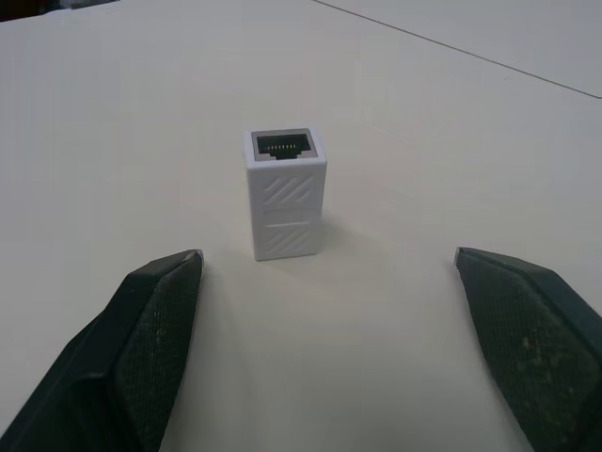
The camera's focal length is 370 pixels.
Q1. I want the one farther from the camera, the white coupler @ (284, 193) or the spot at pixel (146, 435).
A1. the white coupler @ (284, 193)

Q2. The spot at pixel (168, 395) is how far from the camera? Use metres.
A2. 0.072 m

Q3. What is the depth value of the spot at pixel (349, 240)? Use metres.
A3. 0.115 m

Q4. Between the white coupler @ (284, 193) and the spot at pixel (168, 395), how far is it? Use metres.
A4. 0.051 m

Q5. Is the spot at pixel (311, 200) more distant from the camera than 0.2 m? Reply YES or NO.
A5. NO

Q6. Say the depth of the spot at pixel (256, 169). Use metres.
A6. 0.087 m

